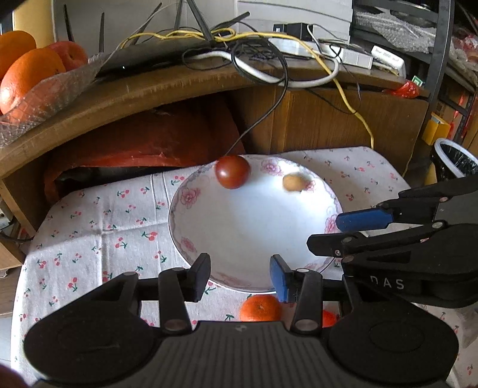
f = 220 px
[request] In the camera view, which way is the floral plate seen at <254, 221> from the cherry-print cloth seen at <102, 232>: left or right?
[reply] right
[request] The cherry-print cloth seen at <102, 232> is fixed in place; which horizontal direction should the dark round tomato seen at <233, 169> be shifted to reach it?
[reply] left
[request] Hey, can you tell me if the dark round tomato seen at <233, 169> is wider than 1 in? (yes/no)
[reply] yes
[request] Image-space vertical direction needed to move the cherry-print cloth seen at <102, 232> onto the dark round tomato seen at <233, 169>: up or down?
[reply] up
